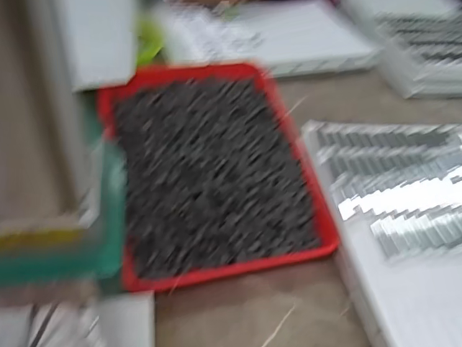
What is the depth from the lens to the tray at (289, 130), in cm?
63.8
